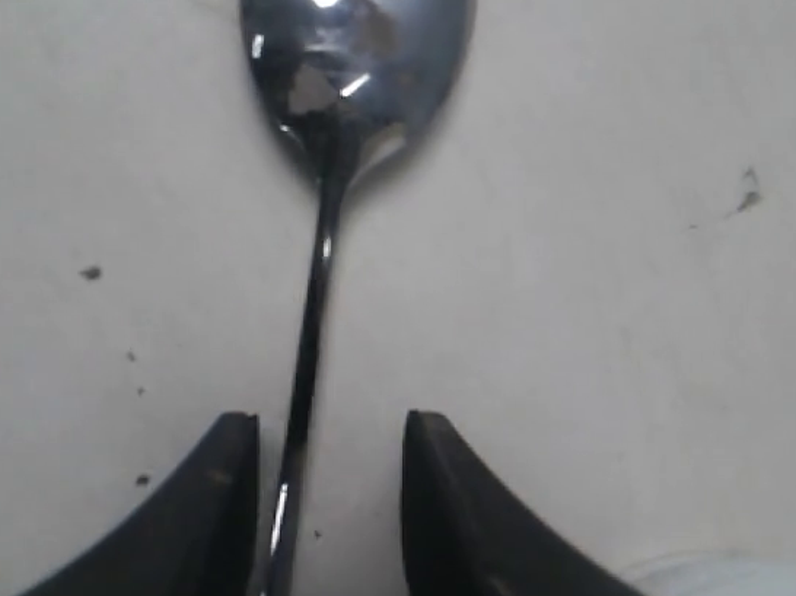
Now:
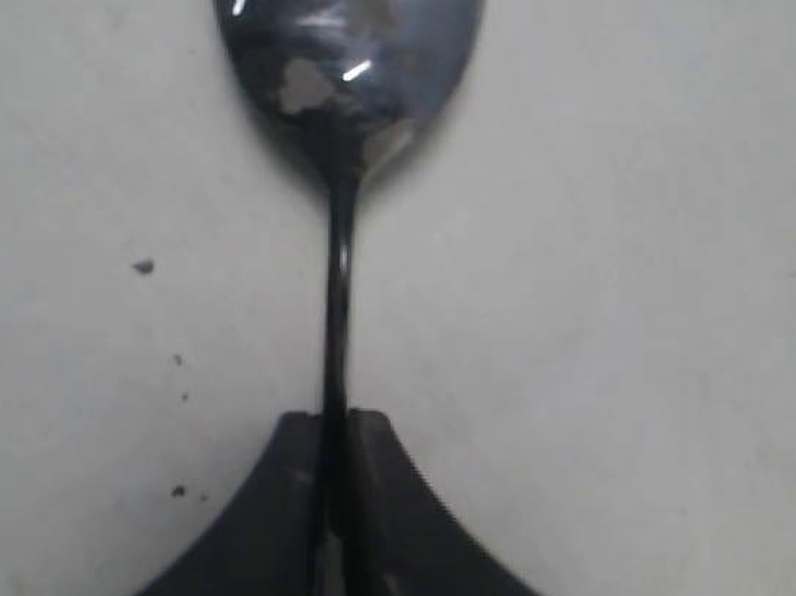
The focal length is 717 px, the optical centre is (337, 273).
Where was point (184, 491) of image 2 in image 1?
[147, 480]
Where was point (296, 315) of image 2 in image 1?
[236, 304]
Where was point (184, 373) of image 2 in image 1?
[136, 369]
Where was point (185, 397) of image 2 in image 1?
[141, 391]
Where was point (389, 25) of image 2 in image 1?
moved
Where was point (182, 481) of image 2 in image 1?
[146, 471]
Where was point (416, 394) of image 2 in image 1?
[357, 367]
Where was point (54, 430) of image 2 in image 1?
[18, 435]
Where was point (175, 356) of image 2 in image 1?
[126, 353]
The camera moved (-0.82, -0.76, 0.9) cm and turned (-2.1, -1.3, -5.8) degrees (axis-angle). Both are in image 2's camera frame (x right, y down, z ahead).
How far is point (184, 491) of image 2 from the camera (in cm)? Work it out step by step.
Same point in image 1: (147, 480)
Lens distortion: small
Without the rotation = (147, 480) rotated by (2.1, 1.3, 5.8) degrees = (148, 432)
Parallax in y = 432 - 491 = -59 px
Pixels from centre = 432 - 273 = 159 px
Depth = (focal length * move down - pixels from centre * move ahead) / parallax = (717 * (-0.76) - 159 * 0.9) / (-59) = (-544.92 - 143.1) / (-59) = -688.02 / (-59) = 11.7 cm
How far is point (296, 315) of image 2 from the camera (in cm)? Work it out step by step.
Same point in image 1: (236, 304)
Lens distortion: small
Without the rotation = (236, 304) rotated by (2.1, 1.3, 5.8) degrees = (251, 268)
Parallax in y = 268 - 315 = -47 px
Pixels from centre = 268 - 273 = -5 px
Depth = (focal length * move down - pixels from centre * move ahead) / parallax = (717 * (-0.76) - (-5) * 0.9) / (-47) = (-544.92 - (-4.5)) / (-47) = -540.42 / (-47) = 11.5 cm
